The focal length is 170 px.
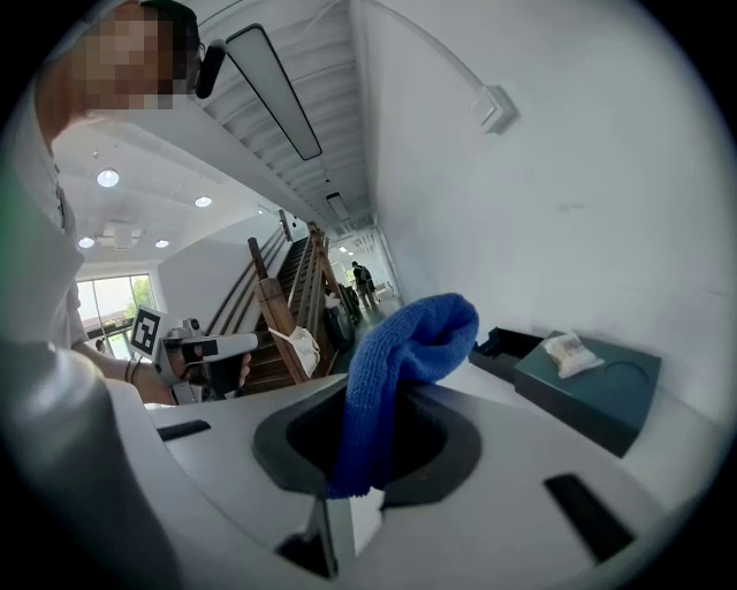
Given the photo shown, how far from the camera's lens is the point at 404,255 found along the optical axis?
6.792 feet

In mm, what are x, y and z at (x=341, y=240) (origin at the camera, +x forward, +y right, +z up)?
(4759, -755, 1466)

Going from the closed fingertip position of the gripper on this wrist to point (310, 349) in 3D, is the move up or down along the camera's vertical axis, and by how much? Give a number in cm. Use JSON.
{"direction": "down", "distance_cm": 40.6}

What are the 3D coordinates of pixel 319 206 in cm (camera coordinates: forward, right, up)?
(313.3, -94.8, 166.6)

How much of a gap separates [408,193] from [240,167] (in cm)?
153.3

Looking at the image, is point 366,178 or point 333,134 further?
point 366,178

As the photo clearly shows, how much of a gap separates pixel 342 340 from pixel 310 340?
1463mm

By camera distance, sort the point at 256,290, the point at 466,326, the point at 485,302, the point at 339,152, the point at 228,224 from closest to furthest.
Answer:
1. the point at 466,326
2. the point at 485,302
3. the point at 256,290
4. the point at 339,152
5. the point at 228,224

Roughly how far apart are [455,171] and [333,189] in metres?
2.67

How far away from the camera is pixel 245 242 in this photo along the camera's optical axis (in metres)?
3.23

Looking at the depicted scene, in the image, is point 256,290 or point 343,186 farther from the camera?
point 343,186

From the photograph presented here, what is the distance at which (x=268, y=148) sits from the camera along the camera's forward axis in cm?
129.4

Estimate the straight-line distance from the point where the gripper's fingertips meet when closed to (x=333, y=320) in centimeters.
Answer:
267.2

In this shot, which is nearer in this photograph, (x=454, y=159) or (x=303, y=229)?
(x=454, y=159)

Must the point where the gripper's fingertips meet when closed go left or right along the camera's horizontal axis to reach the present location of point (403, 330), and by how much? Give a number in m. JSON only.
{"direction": "right", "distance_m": 0.025}

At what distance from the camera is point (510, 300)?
0.48m

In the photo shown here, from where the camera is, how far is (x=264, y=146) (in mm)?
1252

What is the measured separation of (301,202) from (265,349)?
7.684 ft

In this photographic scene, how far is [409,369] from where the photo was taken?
91 millimetres

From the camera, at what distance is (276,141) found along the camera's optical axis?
1.25m

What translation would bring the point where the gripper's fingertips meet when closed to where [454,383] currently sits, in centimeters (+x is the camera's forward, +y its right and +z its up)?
(26.6, 21.7, -16.9)

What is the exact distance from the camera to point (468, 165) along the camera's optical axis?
1.434 ft

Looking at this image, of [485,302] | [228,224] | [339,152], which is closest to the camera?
[485,302]

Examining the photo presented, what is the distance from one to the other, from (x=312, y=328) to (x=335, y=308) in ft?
2.64

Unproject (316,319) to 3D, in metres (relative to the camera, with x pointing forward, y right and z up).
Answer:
(2.264, -0.698, -0.368)

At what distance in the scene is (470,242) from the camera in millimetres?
624

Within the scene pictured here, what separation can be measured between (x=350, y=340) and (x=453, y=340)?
3.07 m
